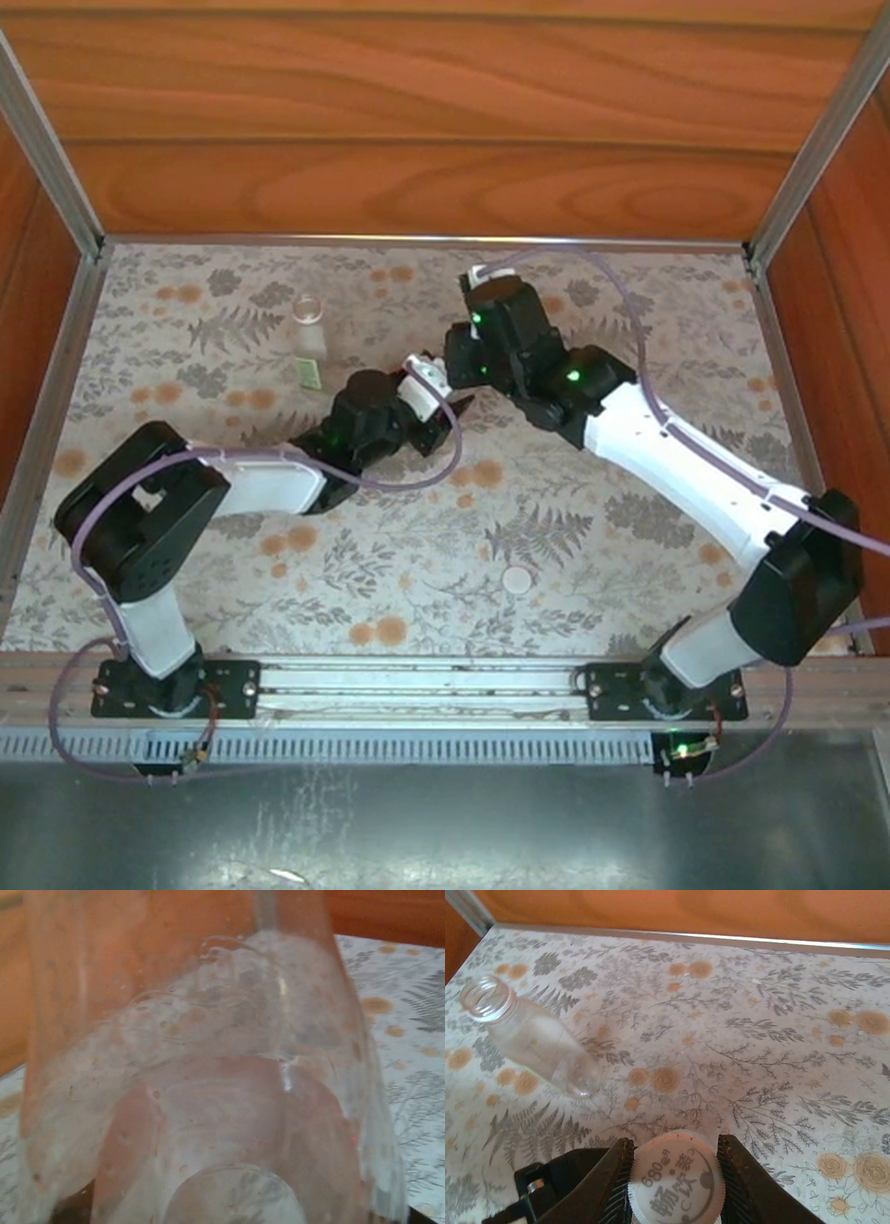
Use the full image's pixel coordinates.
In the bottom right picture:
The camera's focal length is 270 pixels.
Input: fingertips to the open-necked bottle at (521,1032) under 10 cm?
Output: No
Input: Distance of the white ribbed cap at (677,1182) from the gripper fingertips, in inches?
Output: Roughly 0.9 in
